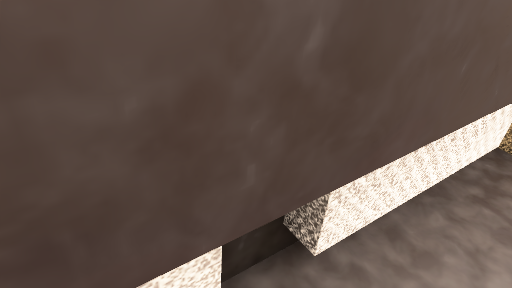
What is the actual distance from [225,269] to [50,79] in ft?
1.408

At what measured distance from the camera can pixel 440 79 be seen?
24.1 centimetres

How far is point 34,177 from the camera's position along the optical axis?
11.3 cm

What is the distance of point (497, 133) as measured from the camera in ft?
2.207

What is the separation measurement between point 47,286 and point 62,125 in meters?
0.069

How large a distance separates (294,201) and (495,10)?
7.11 inches

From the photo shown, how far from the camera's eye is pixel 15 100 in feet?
0.323

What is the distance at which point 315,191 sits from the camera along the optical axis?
221 millimetres

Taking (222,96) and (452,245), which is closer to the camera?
(222,96)

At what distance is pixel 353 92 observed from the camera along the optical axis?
190mm

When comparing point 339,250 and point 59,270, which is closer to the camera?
point 59,270

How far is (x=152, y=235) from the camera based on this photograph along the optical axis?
157 millimetres

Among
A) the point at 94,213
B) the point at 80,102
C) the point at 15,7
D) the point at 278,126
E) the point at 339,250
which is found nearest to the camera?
the point at 15,7

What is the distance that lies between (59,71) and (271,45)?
75 mm

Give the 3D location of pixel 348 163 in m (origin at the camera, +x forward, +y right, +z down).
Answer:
(0.227, 0.058, 0.012)

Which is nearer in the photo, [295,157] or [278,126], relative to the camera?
[278,126]

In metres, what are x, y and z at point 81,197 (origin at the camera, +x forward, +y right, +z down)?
(0.126, -0.061, 0.019)

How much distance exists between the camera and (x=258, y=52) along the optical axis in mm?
139

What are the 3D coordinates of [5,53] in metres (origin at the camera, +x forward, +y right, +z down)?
(0.092, -0.063, -0.023)

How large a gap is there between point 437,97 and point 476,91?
0.203ft

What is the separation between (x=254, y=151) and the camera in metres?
0.168

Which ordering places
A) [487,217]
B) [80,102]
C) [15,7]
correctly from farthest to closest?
1. [487,217]
2. [80,102]
3. [15,7]

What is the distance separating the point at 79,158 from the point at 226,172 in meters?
0.064
